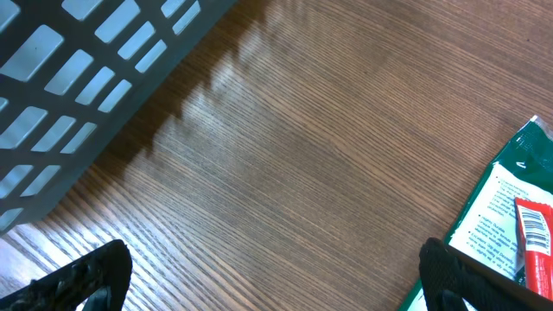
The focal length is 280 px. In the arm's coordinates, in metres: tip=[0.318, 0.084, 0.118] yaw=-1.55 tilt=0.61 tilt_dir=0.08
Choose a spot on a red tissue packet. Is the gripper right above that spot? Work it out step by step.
Red tissue packet: at (534, 219)
Going straight down, the gripper lands at: (282, 224)
Error right in the image ~ 0.178 m
Error up in the image ~ 0.007 m
Image right, in the arm's axes = (cos(yaw), sin(yaw)) = (cos(-1.55), sin(-1.55)) = (0.021, -1.000)
Image up, in the arm's axes = (-sin(yaw), cos(yaw)) = (1.000, 0.021)
Move = error right * image right + error up * image up = 0.178 * (0.021, -1.000) + 0.007 * (1.000, 0.021) = (0.011, -0.178) m
New position = tip + move = (0.318, 0.084) + (0.011, -0.178) = (0.329, -0.094) m
Distance to move = sqrt(0.011**2 + (-0.178)**2) = 0.178 m
Lined up (within 0.02 m)? 0.178 >= 0.02, so no
